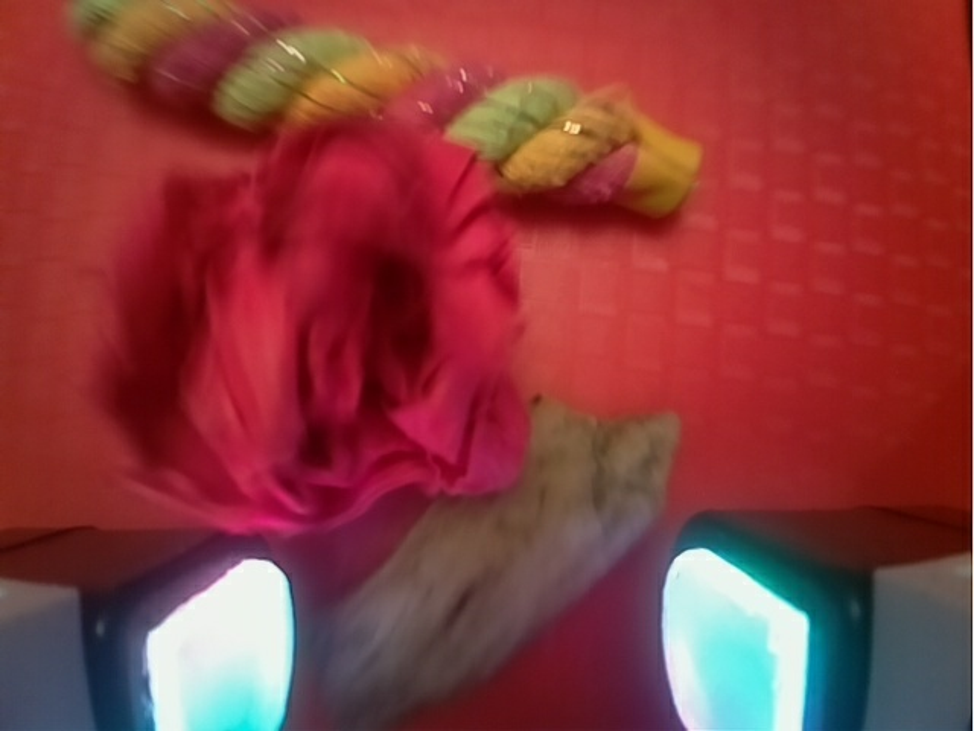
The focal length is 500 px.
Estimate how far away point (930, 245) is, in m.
0.08
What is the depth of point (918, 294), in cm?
8.2
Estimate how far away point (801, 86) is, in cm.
8.3
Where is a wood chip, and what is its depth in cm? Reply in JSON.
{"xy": [489, 556], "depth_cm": 6.9}
